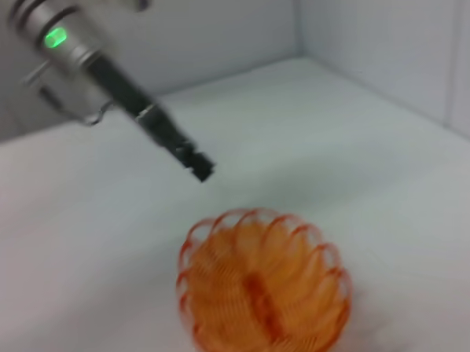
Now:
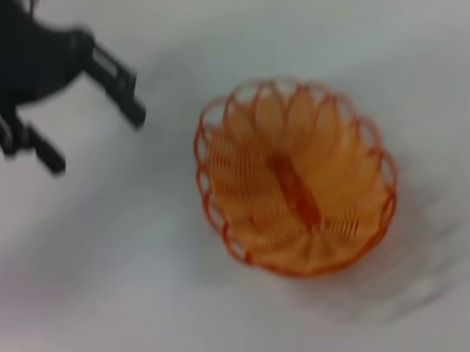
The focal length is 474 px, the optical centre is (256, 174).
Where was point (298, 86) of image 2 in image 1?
[276, 216]
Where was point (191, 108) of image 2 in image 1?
[181, 224]
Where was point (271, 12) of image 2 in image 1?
[264, 163]
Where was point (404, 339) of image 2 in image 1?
out of view
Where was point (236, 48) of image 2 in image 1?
[229, 185]
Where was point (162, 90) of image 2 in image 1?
[158, 208]
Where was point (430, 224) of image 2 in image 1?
[380, 344]
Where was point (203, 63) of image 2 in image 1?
[200, 192]
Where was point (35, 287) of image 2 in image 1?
out of view
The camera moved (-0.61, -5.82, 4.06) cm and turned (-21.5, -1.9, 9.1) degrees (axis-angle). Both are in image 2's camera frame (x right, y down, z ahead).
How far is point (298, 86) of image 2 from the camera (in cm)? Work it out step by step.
Same point in image 1: (276, 216)
Lens distortion: small
With the camera's turn undone = (276, 216) rotated by (21.5, 1.9, -9.1) degrees = (285, 30)
Shift in y = 30 - 86 = -56 px
Pixels from centre = 30 - 174 = -144 px
Depth = (focal length * move down - pixels from centre * move ahead) / shift = (474 * (-5.82) - (-144) * 4.06) / (-56) = (-2758.68 - (-584.64)) / (-56) = -2174.04 / (-56) = 38.8 cm
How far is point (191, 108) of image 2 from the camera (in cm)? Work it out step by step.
Same point in image 1: (181, 224)
Lens distortion: small
With the camera's turn undone = (181, 224) rotated by (21.5, 1.9, -9.1) degrees = (190, 54)
Shift in y = 54 - 108 = -54 px
Pixels from centre = 54 - 174 = -120 px
Depth = (focal length * move down - pixels from centre * move ahead) / shift = (474 * (-5.82) - (-120) * 4.06) / (-54) = (-2758.68 - (-487.2)) / (-54) = -2271.48 / (-54) = 42.1 cm
